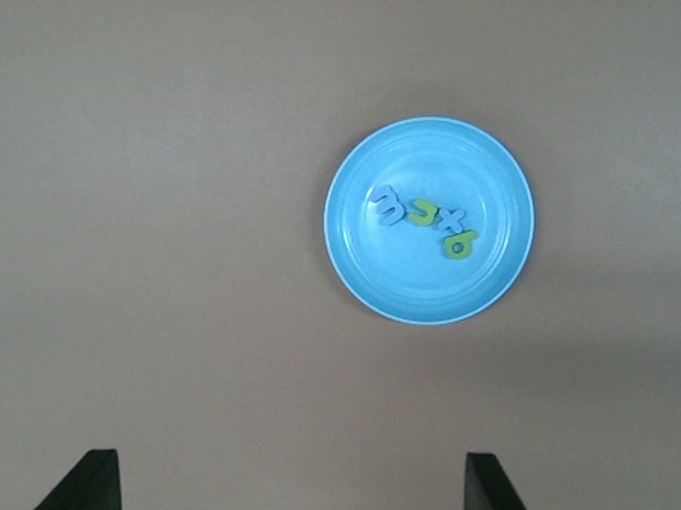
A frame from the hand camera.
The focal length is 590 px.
- How far does pixel 127,421 lie from the point of view of this shot in cm?
- approximately 62.9 centimeters
- What's the camera's distance to pixel 264,398 in cm?
- approximately 61.7 centimeters
- Taking depth into account, what's the distance between pixel 20,14 and pixel 200,485 in cm?
- approximately 53.2 centimeters
